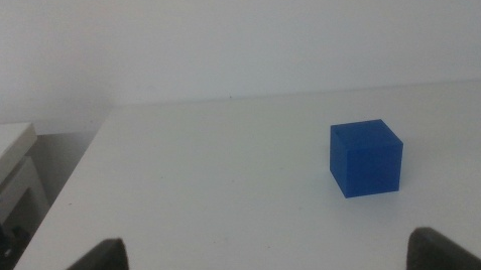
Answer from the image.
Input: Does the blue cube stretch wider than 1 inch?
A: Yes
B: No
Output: A
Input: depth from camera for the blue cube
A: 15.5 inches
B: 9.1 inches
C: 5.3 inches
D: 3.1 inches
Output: A
